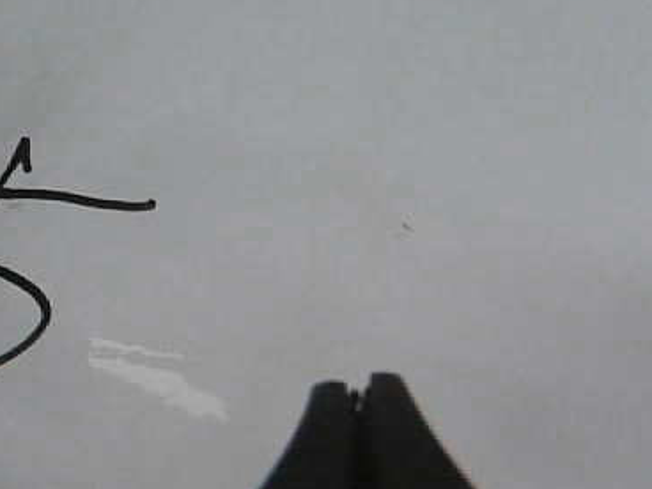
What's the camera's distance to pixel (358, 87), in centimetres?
It's roughly 29.3 cm from the lens.

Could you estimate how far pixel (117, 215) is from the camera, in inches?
That's 12.5 in.

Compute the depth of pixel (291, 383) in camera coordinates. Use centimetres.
I'd estimate 27.1 cm.

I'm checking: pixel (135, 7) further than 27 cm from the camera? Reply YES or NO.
YES

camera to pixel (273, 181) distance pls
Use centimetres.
Estimated at 29.6 cm.

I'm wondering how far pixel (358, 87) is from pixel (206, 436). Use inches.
Looks like 4.9 in.

